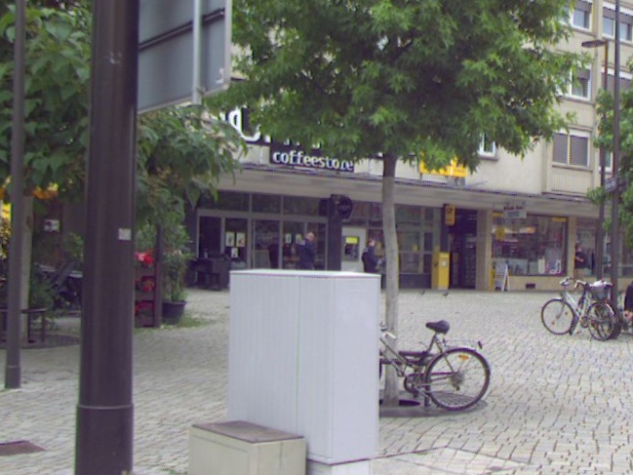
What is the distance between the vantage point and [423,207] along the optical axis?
117ft

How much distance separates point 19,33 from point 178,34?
14.4 ft

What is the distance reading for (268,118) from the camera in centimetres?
1041

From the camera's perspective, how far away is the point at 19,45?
11236 mm

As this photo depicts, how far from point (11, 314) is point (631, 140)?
13.1 m

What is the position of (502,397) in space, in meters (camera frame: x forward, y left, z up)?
(10.36, -2.03, -1.66)

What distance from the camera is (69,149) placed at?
40.3 ft

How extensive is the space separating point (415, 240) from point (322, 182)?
897 centimetres

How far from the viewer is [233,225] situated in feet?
122

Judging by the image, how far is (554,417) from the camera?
8784mm

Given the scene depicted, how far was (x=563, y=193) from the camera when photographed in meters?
39.6

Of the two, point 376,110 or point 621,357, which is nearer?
point 376,110

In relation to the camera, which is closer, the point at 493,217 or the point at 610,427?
the point at 610,427

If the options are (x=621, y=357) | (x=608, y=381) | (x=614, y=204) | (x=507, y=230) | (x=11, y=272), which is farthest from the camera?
(x=507, y=230)

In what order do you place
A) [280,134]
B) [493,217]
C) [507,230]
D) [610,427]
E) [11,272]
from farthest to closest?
[507,230] > [493,217] > [11,272] > [280,134] > [610,427]

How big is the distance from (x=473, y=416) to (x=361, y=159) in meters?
2.62

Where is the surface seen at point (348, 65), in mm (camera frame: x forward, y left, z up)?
(9691, -338, 1642)

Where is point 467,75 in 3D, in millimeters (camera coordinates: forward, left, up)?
(8472, -1339, 1368)

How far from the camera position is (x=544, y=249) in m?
40.6

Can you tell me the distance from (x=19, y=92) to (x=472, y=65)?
4833 mm

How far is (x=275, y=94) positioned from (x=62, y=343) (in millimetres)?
5925

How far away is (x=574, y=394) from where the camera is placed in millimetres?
10597

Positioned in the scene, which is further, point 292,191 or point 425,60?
point 292,191
